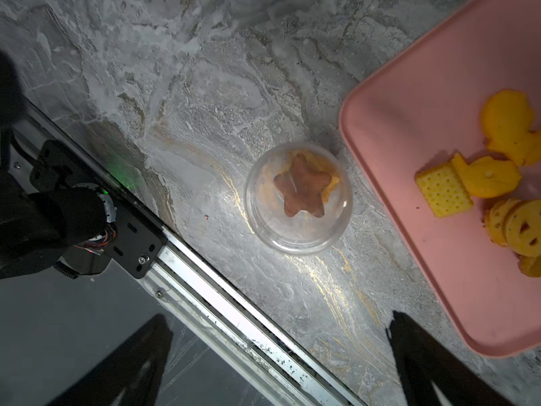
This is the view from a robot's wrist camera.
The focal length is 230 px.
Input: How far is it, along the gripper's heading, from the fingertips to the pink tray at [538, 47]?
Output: In the gripper's forward direction, the gap from the tips to the pink tray measures 0.173 m.
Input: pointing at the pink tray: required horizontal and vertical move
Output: To point right at the pink tray, I need to shift 0.225 m to the right and 0.110 m up.
